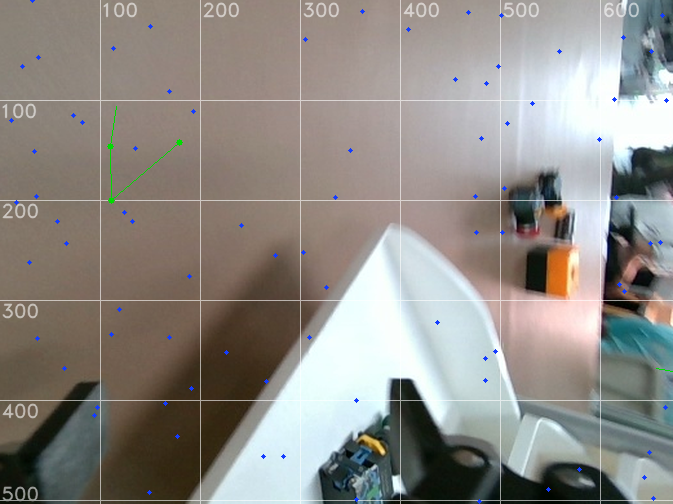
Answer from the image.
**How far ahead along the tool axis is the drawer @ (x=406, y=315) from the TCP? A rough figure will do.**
26 cm

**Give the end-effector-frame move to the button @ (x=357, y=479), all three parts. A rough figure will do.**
6 cm right, 15 cm down and 17 cm forward

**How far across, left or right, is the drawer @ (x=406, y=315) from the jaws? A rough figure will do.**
12 cm right

